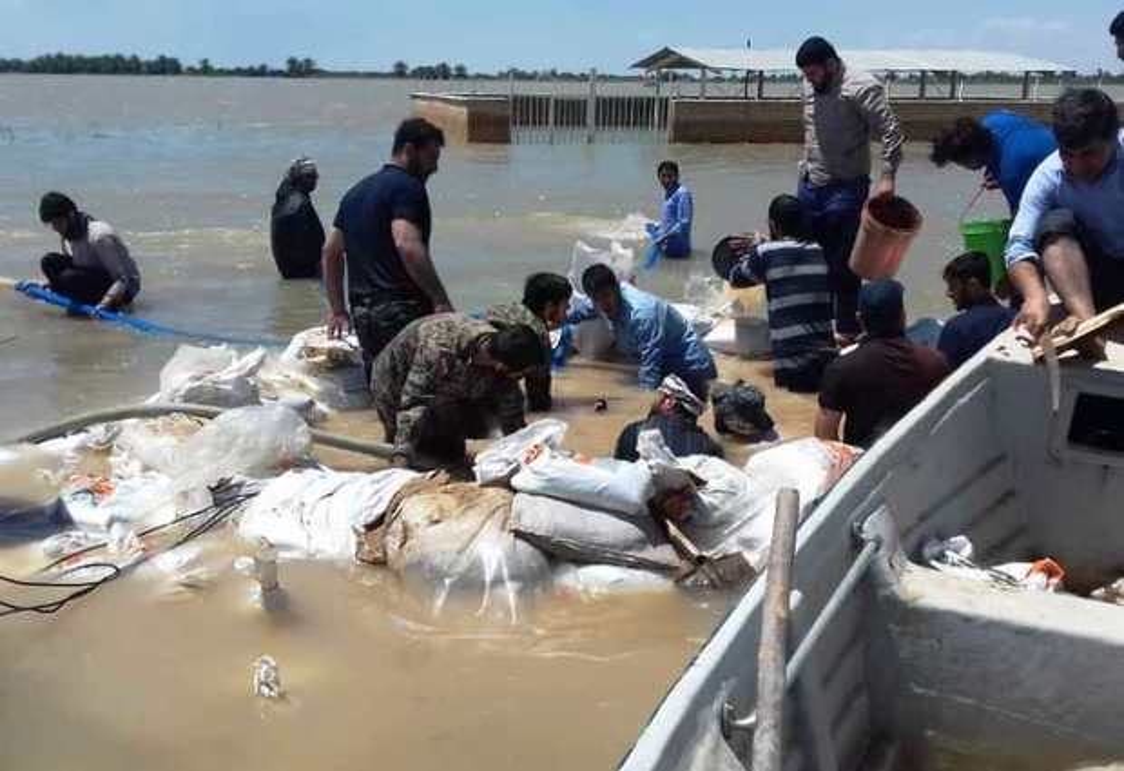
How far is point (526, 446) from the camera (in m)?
3.869
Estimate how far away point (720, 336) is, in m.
6.711
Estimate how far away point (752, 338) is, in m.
6.629
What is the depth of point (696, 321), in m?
7.078
